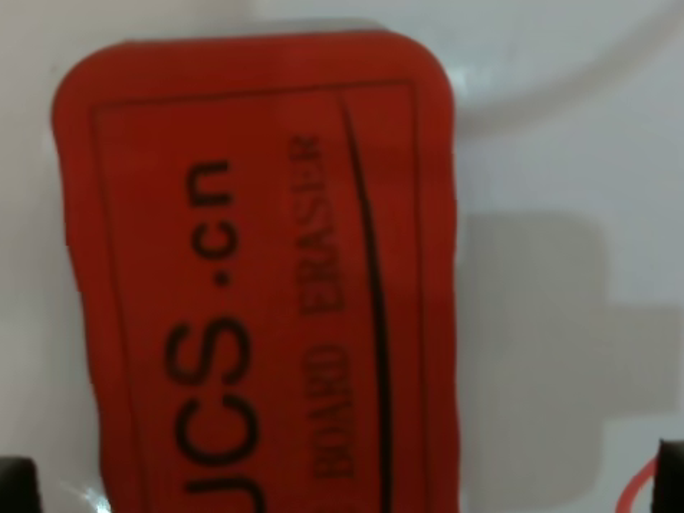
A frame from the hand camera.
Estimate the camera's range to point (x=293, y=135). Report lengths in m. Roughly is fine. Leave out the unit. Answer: 0.12
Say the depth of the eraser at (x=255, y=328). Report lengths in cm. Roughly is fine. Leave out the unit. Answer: 12
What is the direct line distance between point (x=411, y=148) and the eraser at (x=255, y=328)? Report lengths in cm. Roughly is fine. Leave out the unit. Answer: 3
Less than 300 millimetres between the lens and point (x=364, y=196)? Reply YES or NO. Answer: YES
